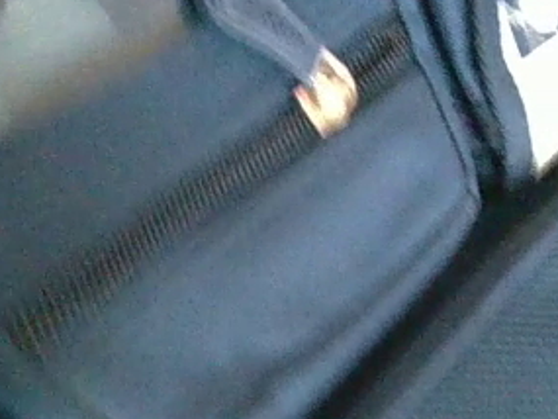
How far are the spot at (394, 136) and the closed zipper at (320, 94) from each other?
=> 0.9 in
Depth estimate for the spot at (504, 16), please.
=> 7.5 in
The spot at (537, 183) vs the closed zipper at (320, 94): is the first one farther from the camera?
=> yes
camera distance: the spot at (547, 51) less than the spot at (345, 42)?
=> no
Depth of the spot at (515, 40) from the viewer?
=> 7.6 in
How far is the spot at (394, 136) from me, looking through this camera?
=> 6.4 in
Length of the straight line joining the spot at (537, 6) and the spot at (537, 183)?
=> 1.8 in
